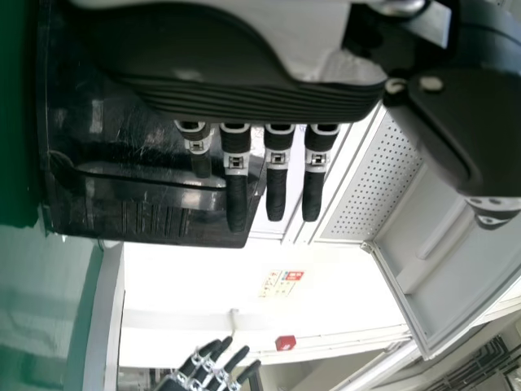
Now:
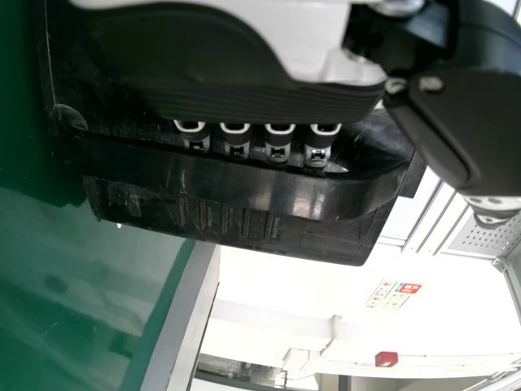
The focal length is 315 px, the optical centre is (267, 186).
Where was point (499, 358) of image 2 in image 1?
[389, 329]
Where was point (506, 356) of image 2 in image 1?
[396, 327]
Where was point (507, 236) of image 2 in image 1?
[370, 223]
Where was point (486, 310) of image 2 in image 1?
[366, 288]
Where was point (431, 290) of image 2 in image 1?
[312, 275]
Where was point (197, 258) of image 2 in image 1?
[106, 268]
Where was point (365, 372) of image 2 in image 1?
[269, 359]
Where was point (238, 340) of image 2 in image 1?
[148, 346]
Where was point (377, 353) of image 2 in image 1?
[276, 338]
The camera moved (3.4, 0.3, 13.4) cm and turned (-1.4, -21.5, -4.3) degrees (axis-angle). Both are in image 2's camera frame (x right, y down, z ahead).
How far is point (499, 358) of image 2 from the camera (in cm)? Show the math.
In image 1: (389, 329)
Lens distortion: too large to triangulate
Estimated depth: about 122.8 cm
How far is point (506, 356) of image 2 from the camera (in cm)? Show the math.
In image 1: (396, 327)
Lens distortion: too large to triangulate
Estimated depth: about 122.5 cm
